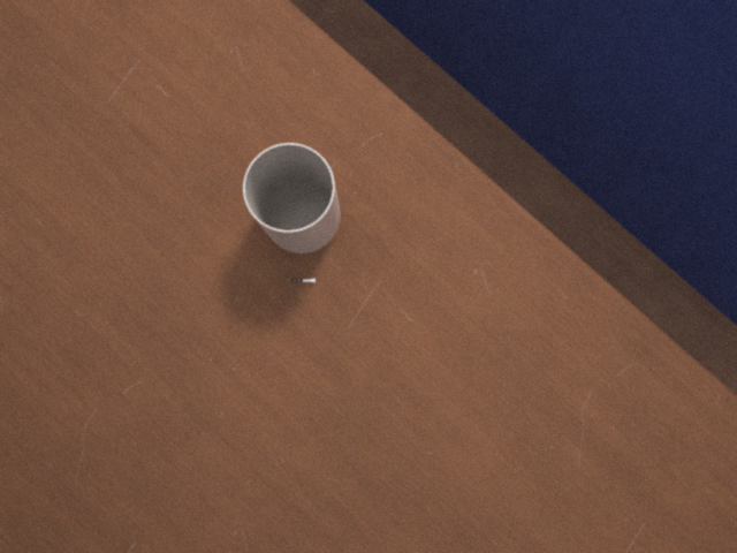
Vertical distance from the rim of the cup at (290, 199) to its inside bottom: 9.8 centimeters
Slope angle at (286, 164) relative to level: 90 degrees
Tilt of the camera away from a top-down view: 7 degrees
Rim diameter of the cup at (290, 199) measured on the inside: 6.9 centimeters
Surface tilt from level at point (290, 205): 0 degrees
